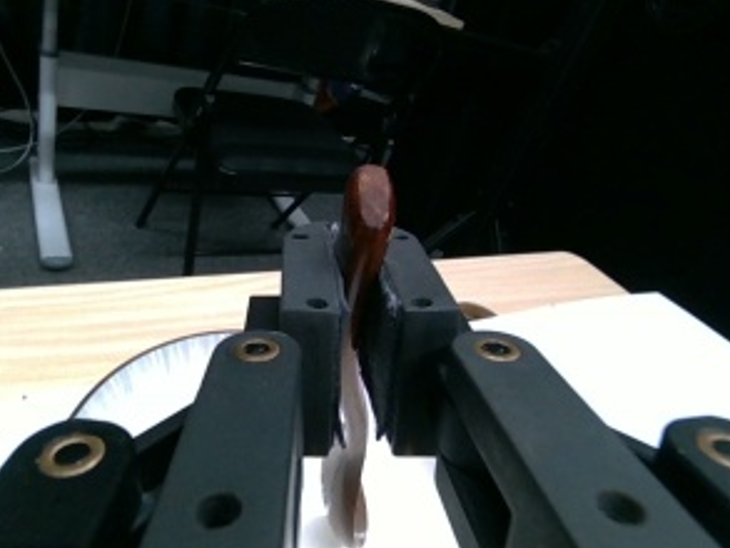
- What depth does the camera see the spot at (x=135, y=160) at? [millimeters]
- 1766 mm.
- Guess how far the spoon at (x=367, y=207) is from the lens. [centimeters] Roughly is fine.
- 9 cm.
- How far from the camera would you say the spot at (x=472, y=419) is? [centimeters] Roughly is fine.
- 7 cm.
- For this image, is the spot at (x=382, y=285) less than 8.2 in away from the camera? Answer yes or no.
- Yes.
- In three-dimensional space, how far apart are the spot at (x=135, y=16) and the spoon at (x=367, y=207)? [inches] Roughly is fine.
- 60 in.
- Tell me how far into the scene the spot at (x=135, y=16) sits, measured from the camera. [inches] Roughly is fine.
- 52 in.
